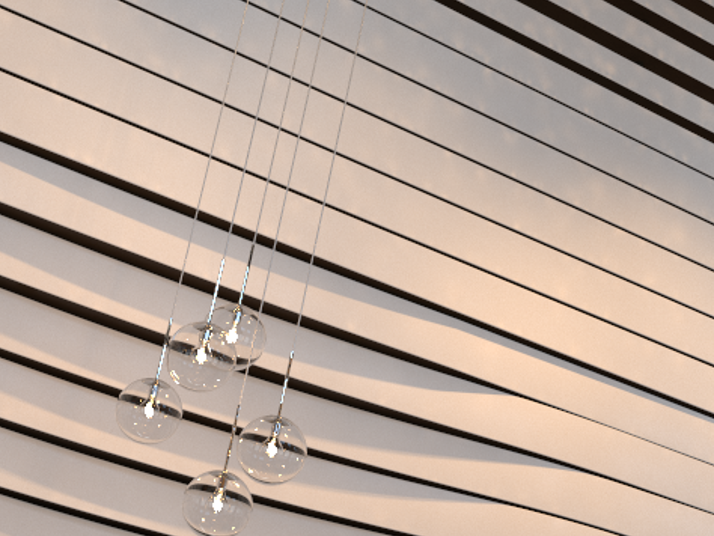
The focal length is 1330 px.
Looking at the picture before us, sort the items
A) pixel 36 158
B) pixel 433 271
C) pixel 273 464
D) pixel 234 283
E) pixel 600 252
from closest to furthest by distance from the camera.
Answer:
pixel 273 464
pixel 36 158
pixel 234 283
pixel 433 271
pixel 600 252

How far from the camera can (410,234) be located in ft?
14.3

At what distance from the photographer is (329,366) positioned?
422cm

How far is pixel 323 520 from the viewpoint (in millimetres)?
4299

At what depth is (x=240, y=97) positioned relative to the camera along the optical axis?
4.12 meters

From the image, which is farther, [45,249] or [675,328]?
[675,328]

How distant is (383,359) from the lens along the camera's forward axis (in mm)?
4309

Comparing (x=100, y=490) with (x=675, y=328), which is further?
(x=675, y=328)

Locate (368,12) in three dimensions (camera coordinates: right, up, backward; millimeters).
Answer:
(34, 837, -4453)

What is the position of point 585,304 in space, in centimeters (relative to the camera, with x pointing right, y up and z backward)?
(79, -13, -467)

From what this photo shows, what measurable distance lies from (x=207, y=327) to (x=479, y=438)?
159 cm

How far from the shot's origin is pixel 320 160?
423 centimetres

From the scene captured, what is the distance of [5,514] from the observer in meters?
3.91

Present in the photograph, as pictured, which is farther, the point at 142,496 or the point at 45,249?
the point at 142,496

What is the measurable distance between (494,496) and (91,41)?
1940 millimetres

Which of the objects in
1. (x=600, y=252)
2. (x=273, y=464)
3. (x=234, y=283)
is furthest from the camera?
(x=600, y=252)

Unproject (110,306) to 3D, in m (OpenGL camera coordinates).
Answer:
(-0.73, -0.11, -3.90)

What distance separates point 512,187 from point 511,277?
320mm

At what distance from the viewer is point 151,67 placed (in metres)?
3.99

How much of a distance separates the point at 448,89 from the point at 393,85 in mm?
218

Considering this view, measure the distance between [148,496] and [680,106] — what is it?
2506 mm

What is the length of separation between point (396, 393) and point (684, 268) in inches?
52.0

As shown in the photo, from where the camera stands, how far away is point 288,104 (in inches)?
166
